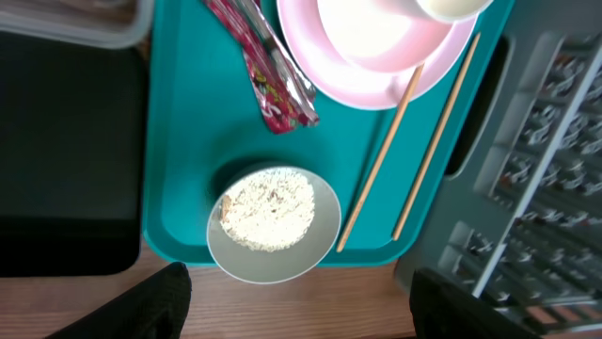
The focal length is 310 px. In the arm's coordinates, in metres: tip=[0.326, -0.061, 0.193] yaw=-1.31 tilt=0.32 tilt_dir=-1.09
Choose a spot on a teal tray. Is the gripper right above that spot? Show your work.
Teal tray: at (210, 137)
Spot straight below the gripper: (233, 127)
Offset right in the picture: about -0.020 m
Offset up in the picture: about -0.007 m
Picture right, in the arm's axes = (cos(yaw), sin(yaw)) = (cos(-1.31), sin(-1.31)) = (0.258, -0.966)
Picture up, in the arm's axes = (-sin(yaw), cos(yaw)) = (0.966, 0.258)
Move = offset right * picture right + offset up * picture up = -0.020 * (0.258, -0.966) + (-0.007) * (0.966, 0.258) = (-0.012, 0.018) m
Target = tip + move = (0.326, -0.061) + (-0.012, 0.018) = (0.314, -0.043) m
Distance to move = sqrt((-0.012)^2 + 0.018^2) = 0.022 m
Lined up (within 0.02 m)? 0.022 >= 0.02, so no
